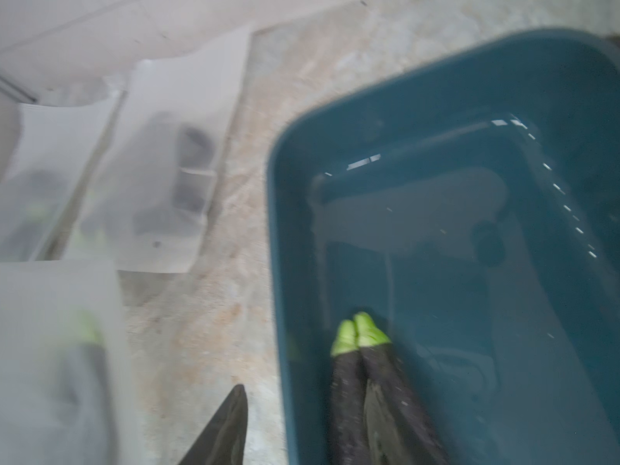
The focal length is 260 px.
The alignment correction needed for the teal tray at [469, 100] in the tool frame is 14.0 centimetres right and 9.2 centimetres up.
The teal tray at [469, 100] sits 25.6 centimetres from the gripper's fingertips.
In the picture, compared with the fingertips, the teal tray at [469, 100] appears higher.
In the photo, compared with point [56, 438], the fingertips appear higher.
